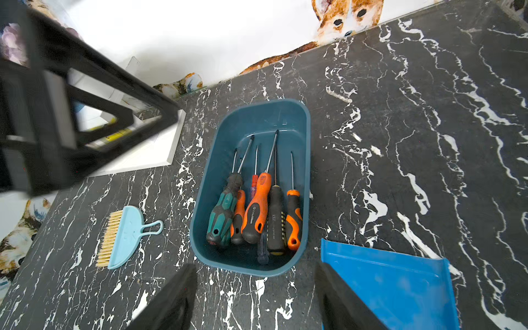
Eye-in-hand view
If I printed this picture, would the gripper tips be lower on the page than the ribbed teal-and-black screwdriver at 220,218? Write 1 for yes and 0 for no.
1
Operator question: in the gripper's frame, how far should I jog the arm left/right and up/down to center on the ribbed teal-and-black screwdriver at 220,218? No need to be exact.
left 5 cm, then down 10 cm
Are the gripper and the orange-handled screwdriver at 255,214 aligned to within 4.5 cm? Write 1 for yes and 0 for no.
0
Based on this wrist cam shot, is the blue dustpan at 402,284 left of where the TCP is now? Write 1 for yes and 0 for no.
0
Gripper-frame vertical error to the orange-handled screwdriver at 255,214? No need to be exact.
down 8 cm
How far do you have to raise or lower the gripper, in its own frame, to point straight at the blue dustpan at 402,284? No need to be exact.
down 11 cm
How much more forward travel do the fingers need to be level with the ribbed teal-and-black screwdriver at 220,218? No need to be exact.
15 cm
